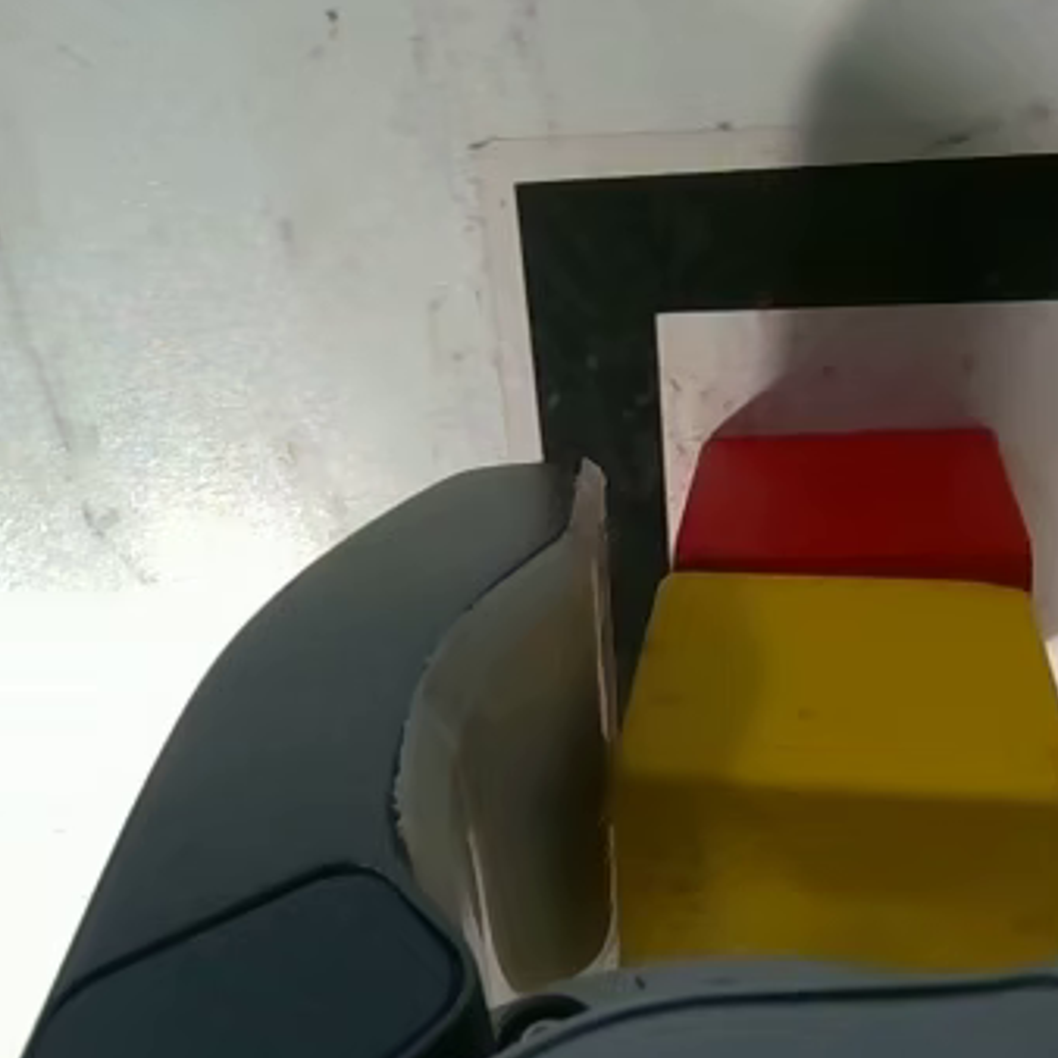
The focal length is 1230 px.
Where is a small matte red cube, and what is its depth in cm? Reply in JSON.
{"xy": [915, 505], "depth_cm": 14.8}
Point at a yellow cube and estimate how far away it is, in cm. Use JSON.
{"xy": [843, 777], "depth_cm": 10.6}
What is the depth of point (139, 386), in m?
0.187
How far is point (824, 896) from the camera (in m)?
0.110
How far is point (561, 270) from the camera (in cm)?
16.8
